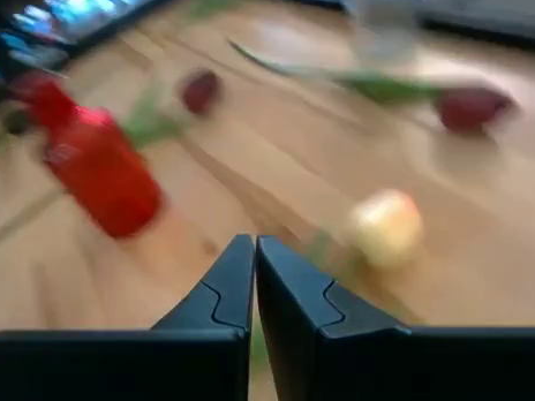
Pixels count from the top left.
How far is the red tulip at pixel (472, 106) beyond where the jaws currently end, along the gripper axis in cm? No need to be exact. approx. 13cm
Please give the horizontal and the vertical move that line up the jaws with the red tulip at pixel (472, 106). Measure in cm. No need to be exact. 14cm right; 2cm up
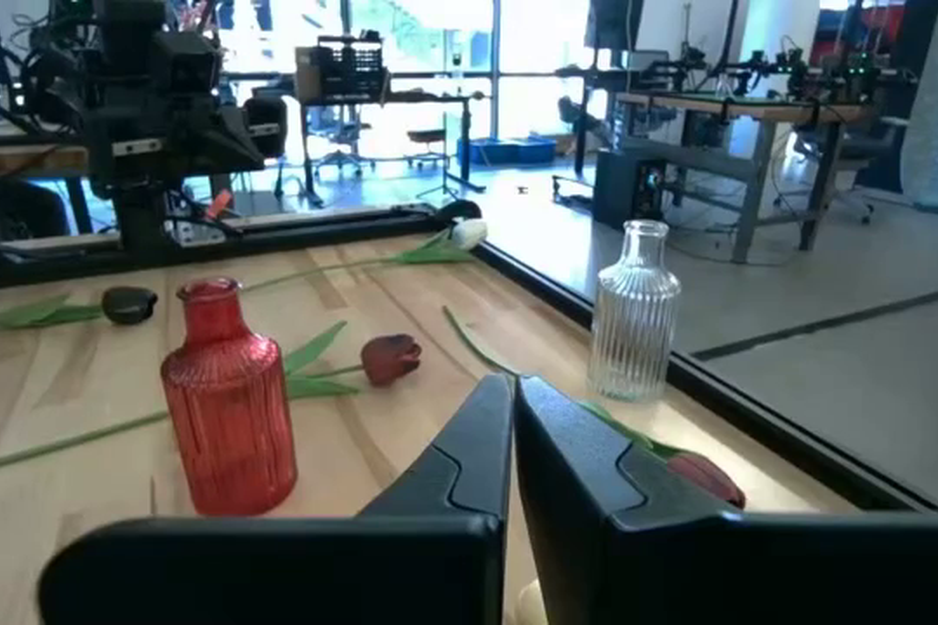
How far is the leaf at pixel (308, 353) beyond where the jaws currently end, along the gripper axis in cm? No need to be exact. approx. 30cm
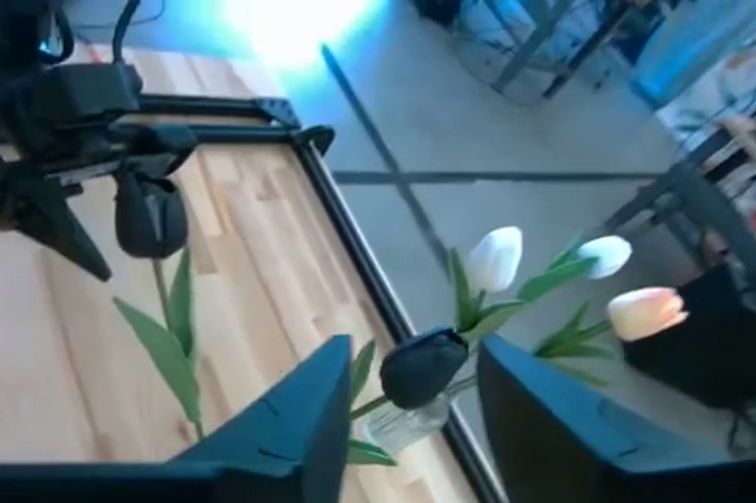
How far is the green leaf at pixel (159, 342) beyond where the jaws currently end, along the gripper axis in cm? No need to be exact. approx. 16cm
